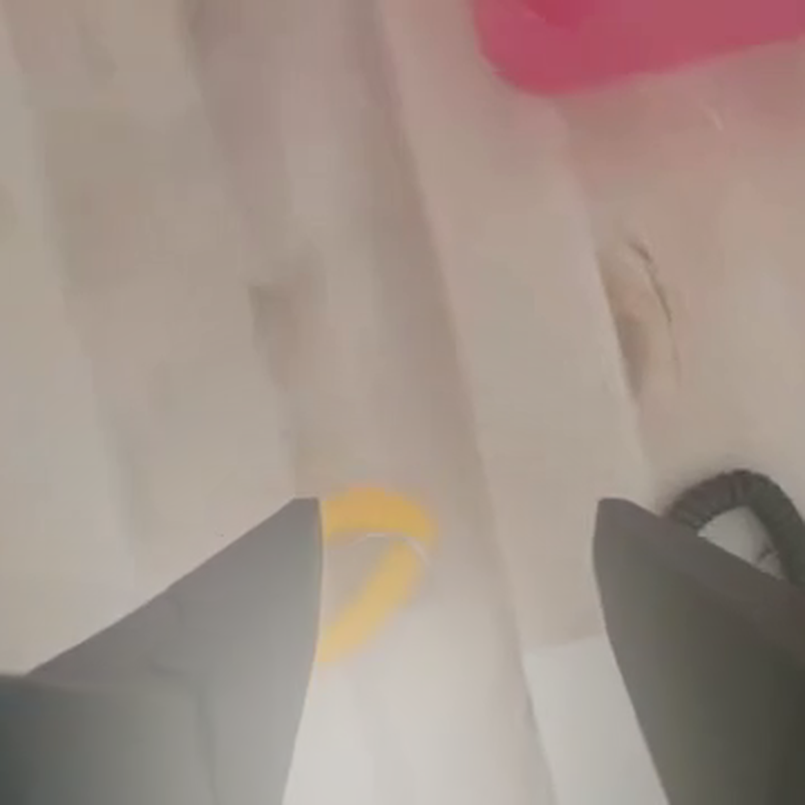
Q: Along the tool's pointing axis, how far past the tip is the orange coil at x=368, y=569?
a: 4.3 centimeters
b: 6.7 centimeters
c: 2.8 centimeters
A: b: 6.7 centimeters
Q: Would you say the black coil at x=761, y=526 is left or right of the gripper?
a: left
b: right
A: b: right
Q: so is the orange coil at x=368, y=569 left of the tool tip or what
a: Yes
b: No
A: a: Yes
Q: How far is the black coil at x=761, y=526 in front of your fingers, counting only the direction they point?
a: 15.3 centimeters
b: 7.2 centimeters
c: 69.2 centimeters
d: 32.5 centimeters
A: b: 7.2 centimeters
